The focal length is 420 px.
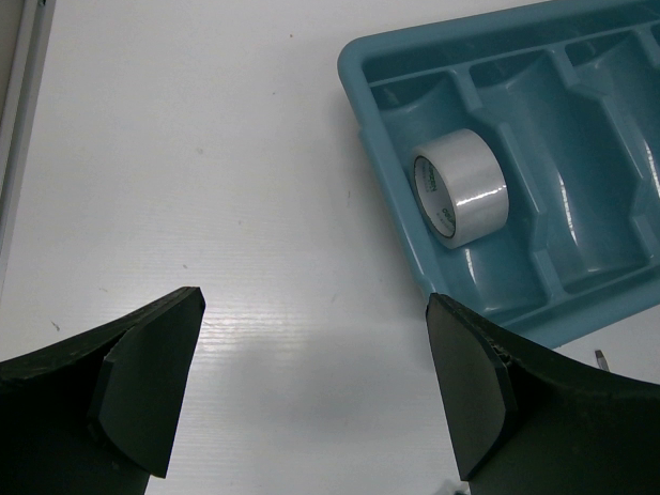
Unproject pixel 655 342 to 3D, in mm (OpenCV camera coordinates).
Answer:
(348, 102, 444)

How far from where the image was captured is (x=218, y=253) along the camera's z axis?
0.39m

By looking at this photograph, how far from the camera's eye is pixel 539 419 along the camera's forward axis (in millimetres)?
69

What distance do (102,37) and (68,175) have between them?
15.1cm

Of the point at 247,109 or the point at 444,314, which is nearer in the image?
the point at 444,314

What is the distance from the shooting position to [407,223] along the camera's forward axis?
13.09 inches

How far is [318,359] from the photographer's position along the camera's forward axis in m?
0.38

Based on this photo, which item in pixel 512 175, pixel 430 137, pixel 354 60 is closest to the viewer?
pixel 354 60

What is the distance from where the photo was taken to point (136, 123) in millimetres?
407

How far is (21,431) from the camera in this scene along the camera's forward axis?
0.204 feet

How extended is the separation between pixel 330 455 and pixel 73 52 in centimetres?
45.8

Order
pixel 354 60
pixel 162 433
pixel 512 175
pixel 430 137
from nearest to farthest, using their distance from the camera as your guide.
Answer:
pixel 162 433
pixel 354 60
pixel 512 175
pixel 430 137

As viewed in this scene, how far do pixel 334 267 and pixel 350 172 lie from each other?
3.97 inches

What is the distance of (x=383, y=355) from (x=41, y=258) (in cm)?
31.9

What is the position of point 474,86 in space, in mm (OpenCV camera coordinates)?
(146, -163, 424)

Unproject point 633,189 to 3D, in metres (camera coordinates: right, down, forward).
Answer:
(0.296, -0.056, 0.406)

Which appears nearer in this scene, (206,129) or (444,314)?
(444,314)

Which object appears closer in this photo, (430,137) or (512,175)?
(512,175)

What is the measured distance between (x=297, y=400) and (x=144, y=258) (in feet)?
0.62

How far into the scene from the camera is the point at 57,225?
37.4cm

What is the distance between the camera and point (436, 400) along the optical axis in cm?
39.2

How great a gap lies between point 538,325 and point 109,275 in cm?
36.7

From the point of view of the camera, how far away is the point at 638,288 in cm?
35.5
